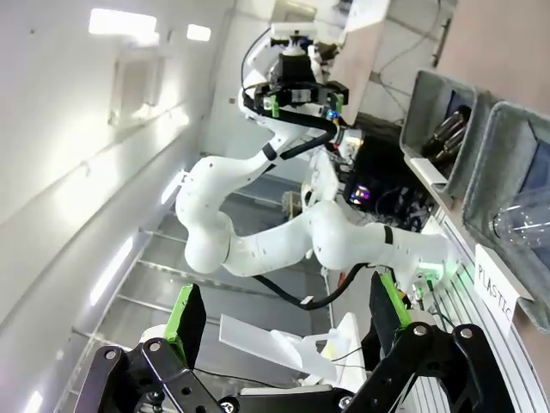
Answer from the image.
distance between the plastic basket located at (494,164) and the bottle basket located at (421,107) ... 0.34 m.
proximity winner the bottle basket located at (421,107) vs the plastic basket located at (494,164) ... The plastic basket.
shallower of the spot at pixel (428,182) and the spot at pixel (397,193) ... The spot at pixel (428,182).
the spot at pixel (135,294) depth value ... 2.98 m.
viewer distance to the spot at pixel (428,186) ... 0.62 m.
